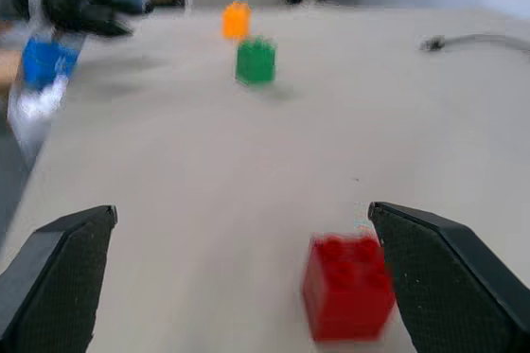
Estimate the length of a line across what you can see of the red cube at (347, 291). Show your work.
True span ≈ 4.8 cm
Edges: (344, 235), (351, 341)
Apparent span = √((351 - 344)² + (341 - 235)²) = 106 px
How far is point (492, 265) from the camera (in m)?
0.065
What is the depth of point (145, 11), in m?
0.433
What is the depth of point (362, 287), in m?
0.148
